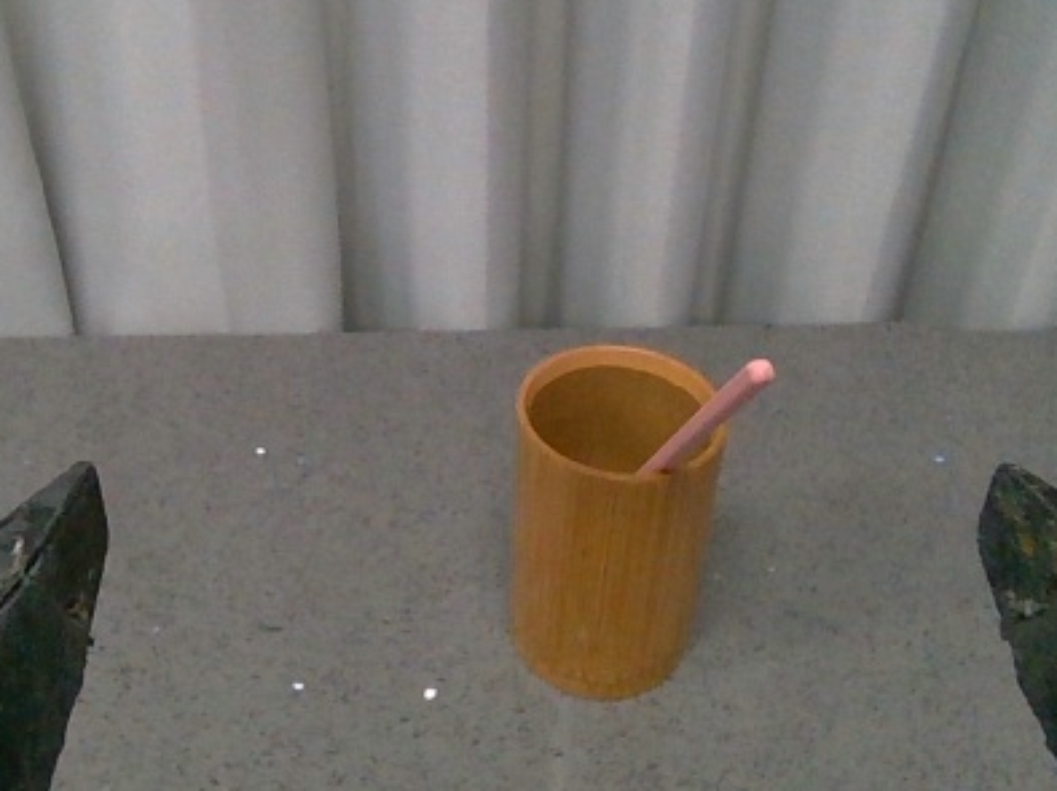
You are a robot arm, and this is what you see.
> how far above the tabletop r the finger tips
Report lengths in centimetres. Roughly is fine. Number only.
32
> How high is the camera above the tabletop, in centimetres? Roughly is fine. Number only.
40
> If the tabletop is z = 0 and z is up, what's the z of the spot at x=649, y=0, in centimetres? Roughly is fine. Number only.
21
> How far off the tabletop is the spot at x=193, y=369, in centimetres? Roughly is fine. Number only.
0
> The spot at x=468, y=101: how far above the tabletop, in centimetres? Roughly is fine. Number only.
15
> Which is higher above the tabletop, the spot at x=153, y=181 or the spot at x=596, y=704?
spot at x=153, y=181
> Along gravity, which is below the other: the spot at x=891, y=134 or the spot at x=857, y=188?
spot at x=857, y=188
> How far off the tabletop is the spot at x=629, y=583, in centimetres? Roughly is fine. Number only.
7
